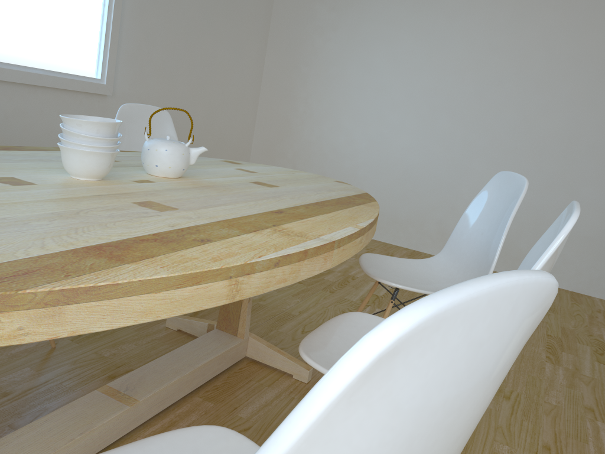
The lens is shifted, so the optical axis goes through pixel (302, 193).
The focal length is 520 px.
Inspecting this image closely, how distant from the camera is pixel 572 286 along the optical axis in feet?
13.1

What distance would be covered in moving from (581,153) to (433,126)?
1.12 metres

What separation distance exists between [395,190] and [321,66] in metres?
1.31

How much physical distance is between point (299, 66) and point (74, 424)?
3.96 meters

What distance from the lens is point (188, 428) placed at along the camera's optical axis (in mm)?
811

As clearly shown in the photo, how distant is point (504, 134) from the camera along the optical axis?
4.13 metres

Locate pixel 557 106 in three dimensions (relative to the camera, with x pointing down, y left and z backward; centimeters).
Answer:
(-66, -193, -395)

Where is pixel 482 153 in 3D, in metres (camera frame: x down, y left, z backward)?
(-0.33, -1.45, -4.21)

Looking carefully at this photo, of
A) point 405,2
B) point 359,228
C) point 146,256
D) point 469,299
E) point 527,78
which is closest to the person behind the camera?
point 469,299

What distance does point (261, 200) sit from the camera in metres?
1.47

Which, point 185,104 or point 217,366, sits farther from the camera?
point 185,104

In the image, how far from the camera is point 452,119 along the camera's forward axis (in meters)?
4.29

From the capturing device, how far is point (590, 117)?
3.87 metres

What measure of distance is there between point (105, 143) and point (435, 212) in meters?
3.50

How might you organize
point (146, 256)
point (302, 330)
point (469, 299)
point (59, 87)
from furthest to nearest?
1. point (59, 87)
2. point (302, 330)
3. point (146, 256)
4. point (469, 299)

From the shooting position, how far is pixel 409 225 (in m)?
4.50

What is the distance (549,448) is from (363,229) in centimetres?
114

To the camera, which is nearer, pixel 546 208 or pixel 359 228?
pixel 359 228

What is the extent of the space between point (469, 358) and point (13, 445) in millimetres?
1316

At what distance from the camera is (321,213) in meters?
1.42

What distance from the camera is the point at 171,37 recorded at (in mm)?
3795

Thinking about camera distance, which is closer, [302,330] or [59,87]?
[302,330]

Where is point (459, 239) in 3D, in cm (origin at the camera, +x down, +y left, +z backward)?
(18, -63, -208)
